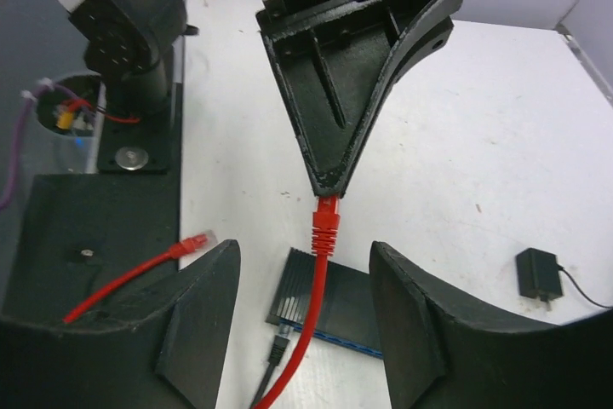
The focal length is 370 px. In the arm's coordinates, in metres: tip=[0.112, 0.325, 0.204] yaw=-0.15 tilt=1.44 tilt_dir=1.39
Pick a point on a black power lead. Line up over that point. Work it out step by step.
Black power lead: at (280, 342)
Going straight down, the gripper lands at: (261, 349)
Offset right in the picture ~ 0.014 m
Offset up in the picture ~ 0.002 m
Picture right, in the arm's axes = (cos(yaw), sin(yaw)) = (cos(-0.15), sin(-0.15)) = (0.989, -0.149)
Picture up, in the arm's axes = (-sin(yaw), cos(yaw)) = (0.149, 0.989)
Move = offset right * picture right + offset up * picture up = 0.014 * (0.989, -0.149) + 0.002 * (0.149, 0.989) = (0.014, 0.000) m
New position = tip + move = (0.112, 0.325) + (0.014, 0.000) = (0.126, 0.325) m
Distance to move = sqrt(0.014**2 + 0.000**2) = 0.014 m
Lined up before the move (within 0.02 m)? 0.014 < 0.02, so yes
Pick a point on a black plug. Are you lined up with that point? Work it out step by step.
Black plug: at (538, 267)
Going straight down, the gripper lands at: (261, 349)
Offset right in the picture ~ 0.286 m
Offset up in the picture ~ 0.086 m
Picture right, in the arm's axes = (cos(yaw), sin(yaw)) = (cos(-0.15), sin(-0.15)) = (0.989, -0.149)
Picture up, in the arm's axes = (-sin(yaw), cos(yaw)) = (0.149, 0.989)
Move = offset right * picture right + offset up * picture up = 0.286 * (0.989, -0.149) + 0.086 * (0.149, 0.989) = (0.296, 0.042) m
New position = tip + move = (0.112, 0.325) + (0.296, 0.042) = (0.408, 0.367) m
Distance to move = sqrt(0.296**2 + 0.042**2) = 0.299 m
Lined up (within 0.02 m)? 0.299 >= 0.02, so no
